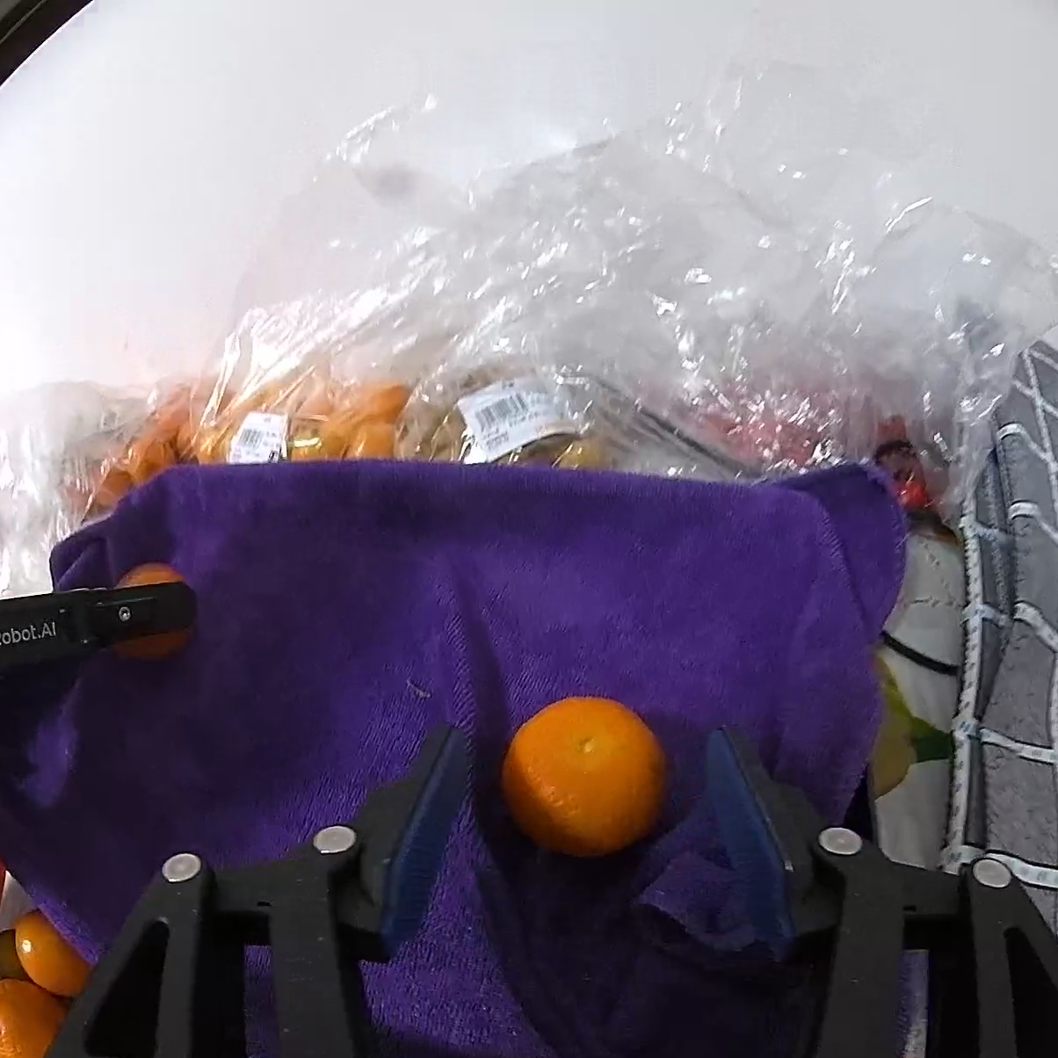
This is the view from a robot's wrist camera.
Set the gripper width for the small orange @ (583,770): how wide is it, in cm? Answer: 3.8
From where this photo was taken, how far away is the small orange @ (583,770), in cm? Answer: 11.7
